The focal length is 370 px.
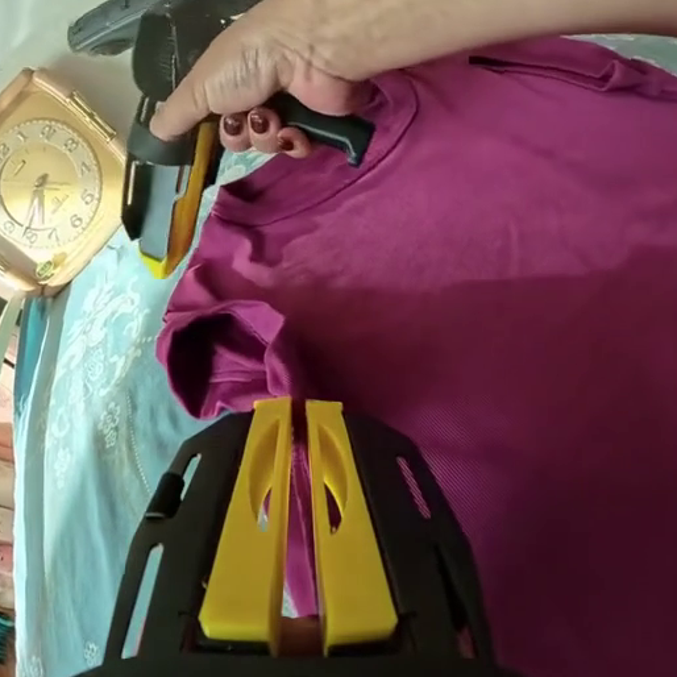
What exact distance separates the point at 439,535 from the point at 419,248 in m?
0.22

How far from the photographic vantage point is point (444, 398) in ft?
0.64

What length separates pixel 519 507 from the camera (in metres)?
0.15

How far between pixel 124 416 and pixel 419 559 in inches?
14.41

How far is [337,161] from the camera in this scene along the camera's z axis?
354 mm

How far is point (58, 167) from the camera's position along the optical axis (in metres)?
0.59

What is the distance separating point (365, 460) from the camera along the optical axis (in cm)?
9.3

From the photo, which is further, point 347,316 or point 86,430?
point 86,430

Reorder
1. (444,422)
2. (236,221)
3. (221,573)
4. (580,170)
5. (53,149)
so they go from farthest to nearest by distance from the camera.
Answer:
(53,149) → (236,221) → (580,170) → (444,422) → (221,573)

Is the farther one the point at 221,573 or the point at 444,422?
the point at 444,422

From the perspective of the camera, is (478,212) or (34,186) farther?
(34,186)

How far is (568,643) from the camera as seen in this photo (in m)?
0.11

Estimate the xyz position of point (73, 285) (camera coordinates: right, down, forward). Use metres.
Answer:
(-0.561, -0.141, 0.674)

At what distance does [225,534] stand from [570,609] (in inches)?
6.08

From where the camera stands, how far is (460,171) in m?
0.28

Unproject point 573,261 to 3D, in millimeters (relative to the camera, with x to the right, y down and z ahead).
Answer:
(140, -51, 200)

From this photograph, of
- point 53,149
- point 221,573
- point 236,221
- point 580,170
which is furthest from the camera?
point 53,149

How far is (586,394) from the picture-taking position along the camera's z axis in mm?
161

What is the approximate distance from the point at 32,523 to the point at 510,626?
0.56 meters

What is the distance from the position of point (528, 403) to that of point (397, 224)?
0.17 metres

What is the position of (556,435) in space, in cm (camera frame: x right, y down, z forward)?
(10.6, 4.2, 15.9)

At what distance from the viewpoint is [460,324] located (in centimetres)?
21.3

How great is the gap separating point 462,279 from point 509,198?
0.08 m
